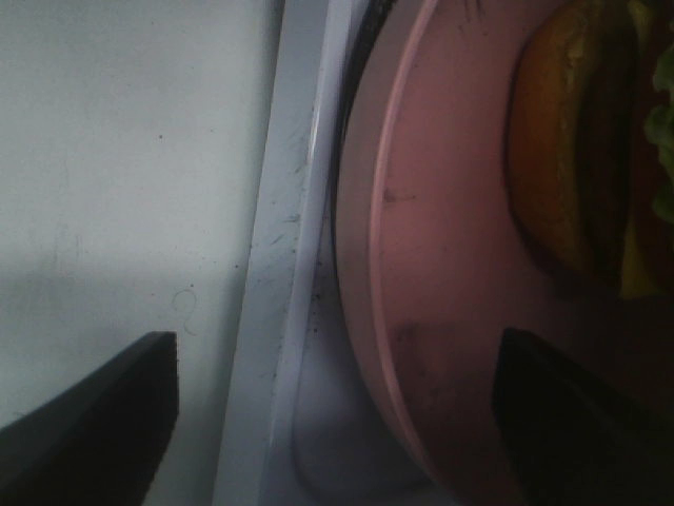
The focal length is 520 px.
(1) Is the gripper lined up with the scuffed white sill near column 285, row 265 to within 3.2 centimetres?
Solution: Yes
(2) How far should I advance the hand so its fingertips are level with the scuffed white sill near column 285, row 265? A rough figure will do. Spell it out.
Solution: Five centimetres
